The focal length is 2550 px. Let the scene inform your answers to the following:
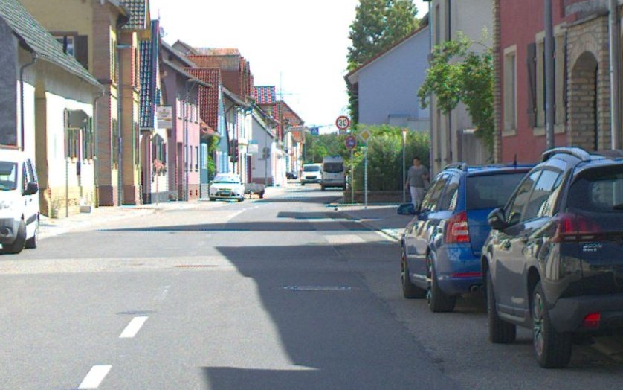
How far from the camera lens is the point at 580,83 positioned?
40.2 meters

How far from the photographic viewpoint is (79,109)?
77388mm

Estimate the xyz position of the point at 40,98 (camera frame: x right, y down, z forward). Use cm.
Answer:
(-692, -244, 6480)

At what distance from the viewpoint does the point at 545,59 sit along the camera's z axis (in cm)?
4429

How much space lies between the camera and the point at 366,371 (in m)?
18.3

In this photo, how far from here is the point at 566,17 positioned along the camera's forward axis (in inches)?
1637

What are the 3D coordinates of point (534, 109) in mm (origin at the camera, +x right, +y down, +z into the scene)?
(4058, -1557, 46505)

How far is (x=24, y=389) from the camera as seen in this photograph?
16.5 meters

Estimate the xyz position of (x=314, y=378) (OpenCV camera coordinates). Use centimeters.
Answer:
(2, 125, 1754)

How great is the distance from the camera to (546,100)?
145ft

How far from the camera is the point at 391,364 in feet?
62.2

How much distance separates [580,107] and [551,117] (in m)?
3.38

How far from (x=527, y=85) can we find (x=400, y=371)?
28.7 metres

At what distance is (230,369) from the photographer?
1815cm
